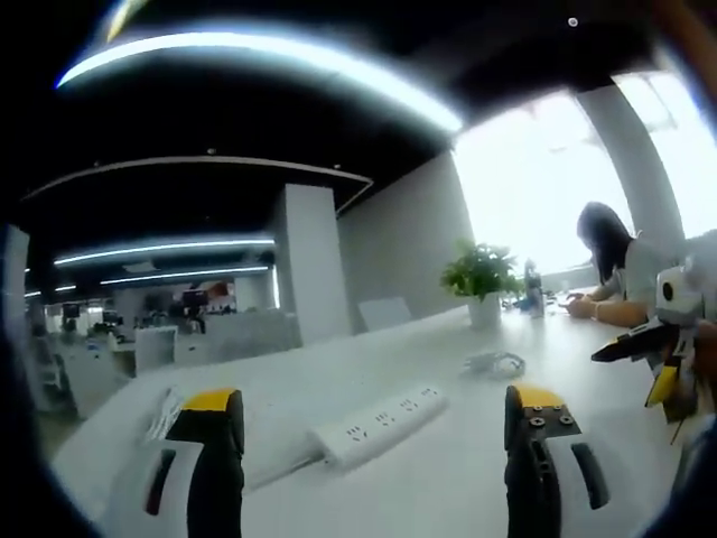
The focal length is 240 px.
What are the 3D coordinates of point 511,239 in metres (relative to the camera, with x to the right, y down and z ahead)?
(1.316, -0.402, 1.895)

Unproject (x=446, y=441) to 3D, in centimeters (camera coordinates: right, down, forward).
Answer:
(9.2, 18.8, 22.6)

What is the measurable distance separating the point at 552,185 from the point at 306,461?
7.788ft

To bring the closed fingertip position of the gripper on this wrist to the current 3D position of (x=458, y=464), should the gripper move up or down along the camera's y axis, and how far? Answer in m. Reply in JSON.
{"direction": "down", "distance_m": 0.135}

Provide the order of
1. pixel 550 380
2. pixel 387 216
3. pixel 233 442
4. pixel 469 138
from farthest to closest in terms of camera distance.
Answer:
pixel 387 216 → pixel 469 138 → pixel 550 380 → pixel 233 442

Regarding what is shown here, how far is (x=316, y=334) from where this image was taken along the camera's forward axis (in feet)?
8.704

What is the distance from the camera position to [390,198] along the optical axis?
10.051 feet

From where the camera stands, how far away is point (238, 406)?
92 mm

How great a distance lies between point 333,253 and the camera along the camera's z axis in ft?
9.557

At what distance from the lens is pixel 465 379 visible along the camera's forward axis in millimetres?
400

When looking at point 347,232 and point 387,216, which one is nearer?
point 387,216

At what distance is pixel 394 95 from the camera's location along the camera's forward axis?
1.607m

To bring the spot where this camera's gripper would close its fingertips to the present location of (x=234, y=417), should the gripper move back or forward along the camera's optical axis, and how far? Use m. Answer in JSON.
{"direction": "back", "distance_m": 0.046}

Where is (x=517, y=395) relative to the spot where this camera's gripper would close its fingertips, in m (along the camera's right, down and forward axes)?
(0.068, -0.001, -0.043)

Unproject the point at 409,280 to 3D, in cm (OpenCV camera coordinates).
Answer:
(50.0, -2.3, 294.9)

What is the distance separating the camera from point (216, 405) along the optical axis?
0.260 feet

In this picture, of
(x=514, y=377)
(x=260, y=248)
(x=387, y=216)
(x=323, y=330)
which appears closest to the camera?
(x=514, y=377)

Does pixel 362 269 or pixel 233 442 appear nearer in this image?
pixel 233 442

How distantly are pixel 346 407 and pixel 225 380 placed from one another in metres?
0.429

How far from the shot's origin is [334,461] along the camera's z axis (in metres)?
0.202

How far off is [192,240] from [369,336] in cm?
395.5

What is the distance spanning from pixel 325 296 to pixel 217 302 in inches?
101.07

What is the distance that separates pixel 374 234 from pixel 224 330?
268.4 centimetres

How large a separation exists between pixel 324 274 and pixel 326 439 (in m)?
2.647

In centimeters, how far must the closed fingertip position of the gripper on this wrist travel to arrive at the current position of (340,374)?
48.7

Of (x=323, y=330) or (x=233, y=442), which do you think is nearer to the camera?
(x=233, y=442)

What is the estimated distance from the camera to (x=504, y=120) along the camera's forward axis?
5.580ft
